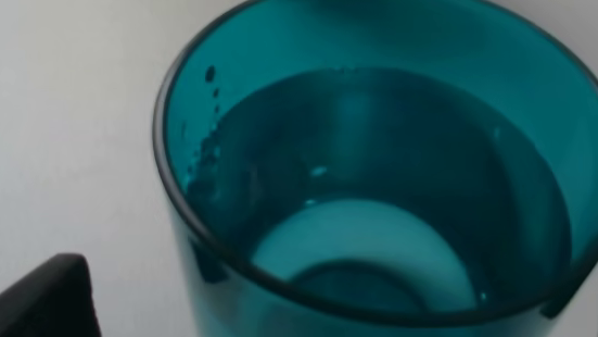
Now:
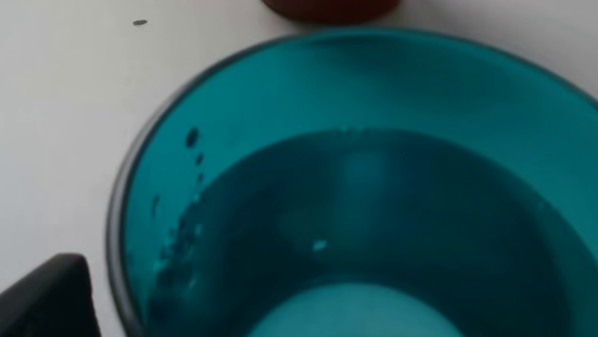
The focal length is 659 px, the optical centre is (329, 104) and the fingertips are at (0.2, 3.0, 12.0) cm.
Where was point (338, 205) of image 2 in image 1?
[334, 135]
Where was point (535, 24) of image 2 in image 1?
out of view
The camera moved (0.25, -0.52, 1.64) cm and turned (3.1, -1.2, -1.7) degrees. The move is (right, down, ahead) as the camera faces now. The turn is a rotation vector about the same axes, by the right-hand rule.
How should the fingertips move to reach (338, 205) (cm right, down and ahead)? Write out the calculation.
Same point in image 1: (334, 135)
Lens distortion: small
With the camera's turn undone = (334, 135) rotated by (-3.1, 1.2, 1.7) degrees = (346, 171)
Parallax in y = 171 - 205 = -34 px
Pixels from centre = 171 - 104 = 67 px
Depth = (focal length × move down - pixels from centre × move ahead) / parallax = (659 × (-0.52) - 67 × 1.64) / (-34) = (-342.68 - 109.88) / (-34) = -452.56 / (-34) = 13.3 cm
Right of the camera = (x - centre x) × depth / focal length = (338 - 329) × 13.3 / 659 = 0.2 cm
Down from the camera = (y - centre y) × depth / focal length = (205 - 104) × 13.3 / 659 = 2.0 cm
From the fingertips = (right, down, depth) - fingertips = (0.2, 2.0, 13.3) - (0.2, 3.0, 12.0) = (0.0, -1.0, 1.3) cm
Between the fingers? no
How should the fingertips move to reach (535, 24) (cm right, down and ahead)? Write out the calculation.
Same point in image 1: out of view, so can't triangulate
Estimated depth ≈ 29.1 cm
Right of the camera = (x - centre x) × depth / focal length = (535 - 329) × 29.1 / 659 = 9.1 cm
Down from the camera = (y - centre y) × depth / focal length = (24 - 104) × 29.1 / 659 = -3.5 cm
From the fingertips = (right, down, depth) - fingertips = (9.1, -3.5, 29.1) - (0.2, 3.0, 12.0) = (8.9, -6.5, 17.1) cm
Between the fingers? no
